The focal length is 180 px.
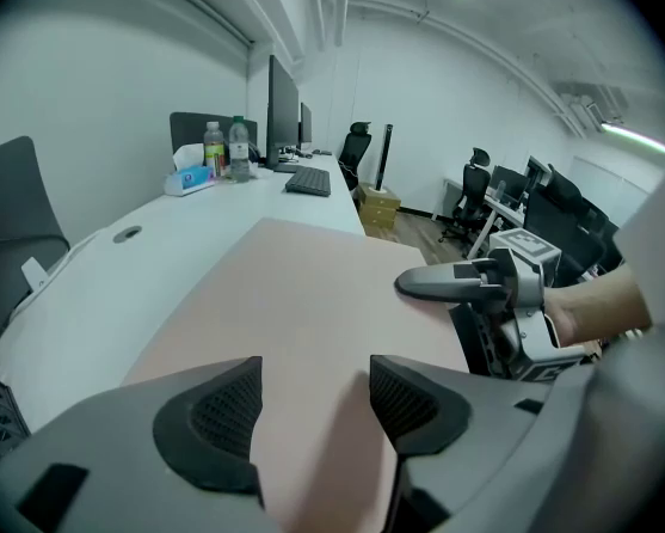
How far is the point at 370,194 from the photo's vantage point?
6.953 ft

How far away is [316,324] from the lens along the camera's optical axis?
132mm

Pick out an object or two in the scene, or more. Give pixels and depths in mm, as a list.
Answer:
- pink cover [290, 312]: 135 mm

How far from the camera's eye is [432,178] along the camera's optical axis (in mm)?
2419

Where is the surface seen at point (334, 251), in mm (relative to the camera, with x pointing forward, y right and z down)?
(211, 3, -18)

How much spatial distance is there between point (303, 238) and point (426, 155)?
2.900 meters

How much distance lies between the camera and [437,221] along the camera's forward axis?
2.810 metres

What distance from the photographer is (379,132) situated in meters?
2.075

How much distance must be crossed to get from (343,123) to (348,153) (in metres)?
0.498

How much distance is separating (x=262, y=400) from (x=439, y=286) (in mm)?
165

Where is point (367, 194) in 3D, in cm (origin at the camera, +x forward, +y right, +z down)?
(209.1, 42.5, -87.3)

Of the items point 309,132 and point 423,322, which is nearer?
point 423,322

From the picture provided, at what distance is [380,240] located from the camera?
25.1 cm

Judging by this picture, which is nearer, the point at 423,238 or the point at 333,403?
the point at 333,403

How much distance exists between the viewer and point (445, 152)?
2.174 meters

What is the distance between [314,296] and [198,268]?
177 mm

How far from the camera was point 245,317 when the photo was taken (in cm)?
12.3

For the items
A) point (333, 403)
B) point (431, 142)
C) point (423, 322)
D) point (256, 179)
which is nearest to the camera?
point (333, 403)
